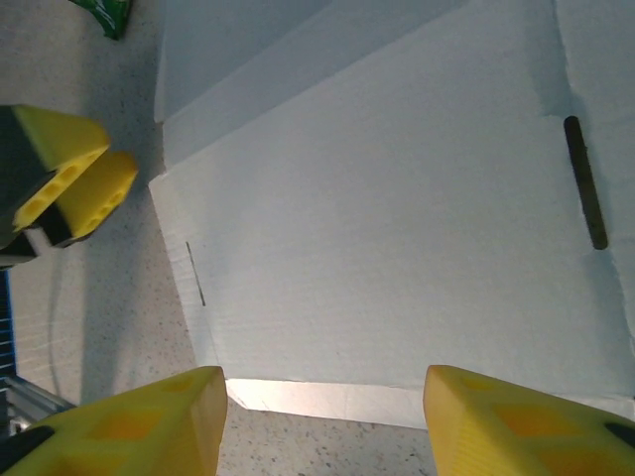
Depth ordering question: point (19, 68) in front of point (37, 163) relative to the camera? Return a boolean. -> False
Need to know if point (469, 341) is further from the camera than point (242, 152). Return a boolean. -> False
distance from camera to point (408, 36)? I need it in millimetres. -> 169 mm.
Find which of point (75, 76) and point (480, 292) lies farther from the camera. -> Point (75, 76).
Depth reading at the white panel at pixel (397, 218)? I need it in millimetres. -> 178 mm.
